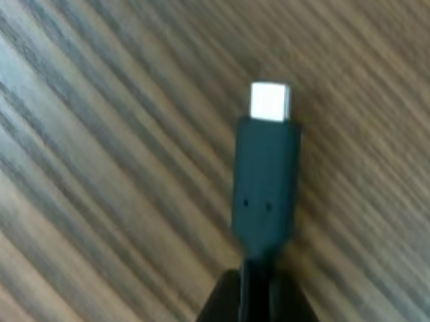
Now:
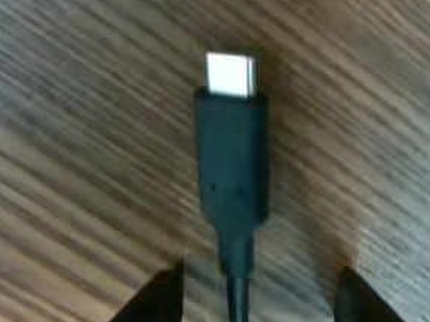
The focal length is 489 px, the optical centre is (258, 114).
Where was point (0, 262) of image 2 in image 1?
[145, 234]
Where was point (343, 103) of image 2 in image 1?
out of view
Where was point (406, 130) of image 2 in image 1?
out of view
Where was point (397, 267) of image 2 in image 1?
out of view
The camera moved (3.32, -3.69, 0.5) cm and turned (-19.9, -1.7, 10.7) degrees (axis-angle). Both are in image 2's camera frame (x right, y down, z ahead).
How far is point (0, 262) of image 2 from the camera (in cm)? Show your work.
In image 1: (145, 234)
Lens distortion: small
With the camera's turn undone = (145, 234) rotated by (19.9, 1.7, -10.7) degrees = (171, 79)
Disparity in y = 79 - 262 = -183 px
Pixels from centre = 79 - 114 = -35 px
Depth = (focal length * move down - pixels from centre * move ahead) / disparity = (489 * (-3.69) - (-35) * 0.5) / (-183) = (-1804.41 - (-17.5)) / (-183) = -1786.91 / (-183) = 9.8 cm
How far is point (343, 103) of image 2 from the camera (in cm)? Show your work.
In image 1: out of view, so can't triangulate
Estimated depth: about 8.2 cm
